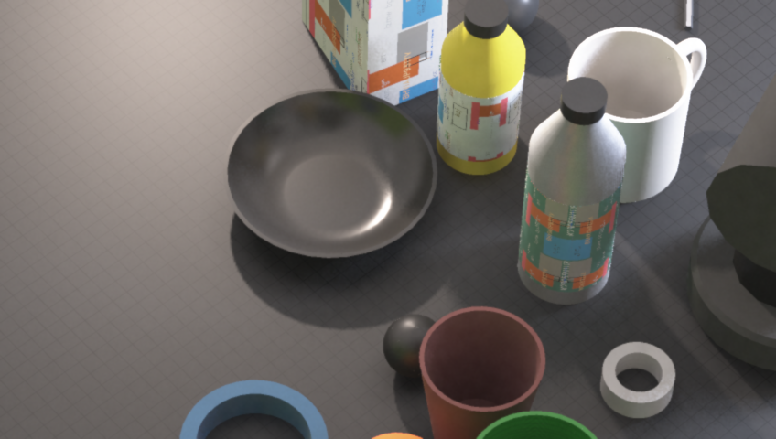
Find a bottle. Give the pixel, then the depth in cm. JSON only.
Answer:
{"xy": [480, 91], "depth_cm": 192.7}

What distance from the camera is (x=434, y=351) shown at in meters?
1.824

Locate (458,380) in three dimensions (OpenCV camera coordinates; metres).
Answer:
(0.047, 0.108, 1.867)

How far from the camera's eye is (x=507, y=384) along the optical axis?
6.107 ft

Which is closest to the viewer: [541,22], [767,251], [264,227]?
[767,251]

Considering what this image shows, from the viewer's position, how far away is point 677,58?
1959 mm

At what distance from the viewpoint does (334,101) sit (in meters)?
2.012

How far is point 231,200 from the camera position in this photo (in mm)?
1949

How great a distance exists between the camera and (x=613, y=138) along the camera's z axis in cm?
183.2

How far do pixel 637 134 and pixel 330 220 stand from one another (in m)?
0.224

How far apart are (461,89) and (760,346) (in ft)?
0.887

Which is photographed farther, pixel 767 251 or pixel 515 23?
pixel 515 23

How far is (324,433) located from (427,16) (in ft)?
1.059

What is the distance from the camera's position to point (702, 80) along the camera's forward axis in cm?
206.0

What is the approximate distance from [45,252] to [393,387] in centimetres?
26.7

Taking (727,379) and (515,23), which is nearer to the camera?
(727,379)

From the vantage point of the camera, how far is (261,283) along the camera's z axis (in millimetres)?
1942

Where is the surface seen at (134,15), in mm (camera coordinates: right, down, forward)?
(-189, -152, 2086)
